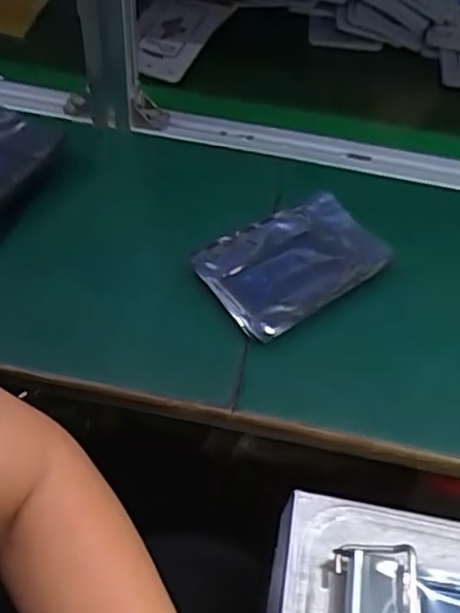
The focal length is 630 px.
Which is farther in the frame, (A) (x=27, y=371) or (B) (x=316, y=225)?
(B) (x=316, y=225)

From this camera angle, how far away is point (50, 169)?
0.577 metres

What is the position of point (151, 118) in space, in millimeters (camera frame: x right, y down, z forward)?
(-79, -188, 642)

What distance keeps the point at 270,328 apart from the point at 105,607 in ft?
0.805

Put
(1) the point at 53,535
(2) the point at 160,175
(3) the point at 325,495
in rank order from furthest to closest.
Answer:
(2) the point at 160,175, (3) the point at 325,495, (1) the point at 53,535

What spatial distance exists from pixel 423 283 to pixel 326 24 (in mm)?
402

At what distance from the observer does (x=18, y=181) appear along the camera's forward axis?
0.560m

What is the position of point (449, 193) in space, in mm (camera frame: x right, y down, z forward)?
(213, -108, 632)

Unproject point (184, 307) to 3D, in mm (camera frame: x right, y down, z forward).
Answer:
(-38, 1, 528)

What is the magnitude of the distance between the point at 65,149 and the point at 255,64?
0.277 meters

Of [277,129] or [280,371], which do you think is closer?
[280,371]

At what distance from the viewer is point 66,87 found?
0.657 m

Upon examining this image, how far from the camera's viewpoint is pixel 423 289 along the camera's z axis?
0.545 m

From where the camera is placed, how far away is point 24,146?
574 millimetres

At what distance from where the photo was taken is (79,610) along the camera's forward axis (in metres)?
0.311

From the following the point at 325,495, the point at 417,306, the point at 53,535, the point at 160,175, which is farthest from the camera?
the point at 160,175

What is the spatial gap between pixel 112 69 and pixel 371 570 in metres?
0.483

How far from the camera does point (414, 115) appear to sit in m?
0.761

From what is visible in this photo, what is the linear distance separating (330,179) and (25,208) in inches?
11.49

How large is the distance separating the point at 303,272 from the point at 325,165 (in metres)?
0.154

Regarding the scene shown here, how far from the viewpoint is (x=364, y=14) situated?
765 mm

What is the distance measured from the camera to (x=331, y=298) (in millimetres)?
512

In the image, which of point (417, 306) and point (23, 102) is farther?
point (23, 102)
